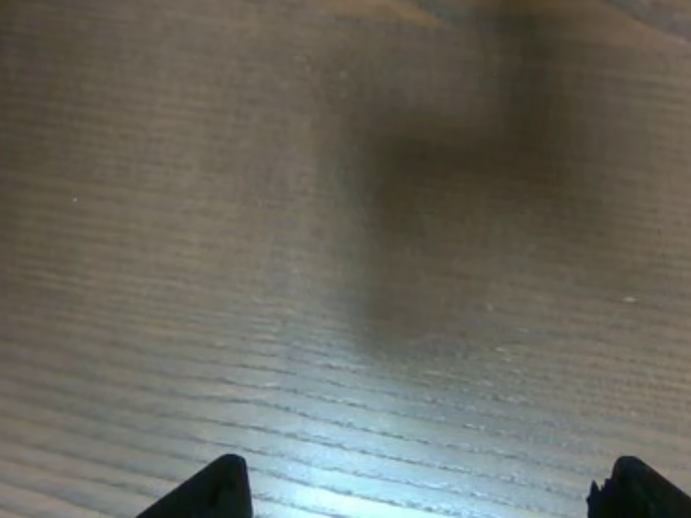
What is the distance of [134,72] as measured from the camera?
0.216 metres

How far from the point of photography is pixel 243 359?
20.6cm

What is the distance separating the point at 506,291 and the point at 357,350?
52 millimetres

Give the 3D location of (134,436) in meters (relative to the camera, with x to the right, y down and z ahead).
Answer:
(-0.069, 0.059, 0.210)

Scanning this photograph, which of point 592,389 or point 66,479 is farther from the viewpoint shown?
point 66,479

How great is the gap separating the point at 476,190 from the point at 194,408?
0.385 feet

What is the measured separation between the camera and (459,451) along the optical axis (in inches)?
7.66

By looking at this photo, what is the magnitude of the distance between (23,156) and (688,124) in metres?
0.222

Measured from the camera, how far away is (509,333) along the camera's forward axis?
19.4 cm

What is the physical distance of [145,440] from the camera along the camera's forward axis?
20.9cm

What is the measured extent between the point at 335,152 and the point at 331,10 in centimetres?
4.8

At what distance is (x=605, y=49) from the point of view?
0.194m

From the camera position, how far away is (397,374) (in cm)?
19.9

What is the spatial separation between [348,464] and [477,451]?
0.043 meters

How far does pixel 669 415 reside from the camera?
7.29 inches

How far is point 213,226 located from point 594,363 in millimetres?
133

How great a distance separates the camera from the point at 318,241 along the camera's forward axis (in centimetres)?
20.4

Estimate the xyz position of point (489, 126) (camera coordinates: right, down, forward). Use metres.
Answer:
(0.048, -0.044, 0.198)

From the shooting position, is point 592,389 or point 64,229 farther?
point 64,229

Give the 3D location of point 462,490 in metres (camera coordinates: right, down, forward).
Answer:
(0.038, 0.076, 0.194)
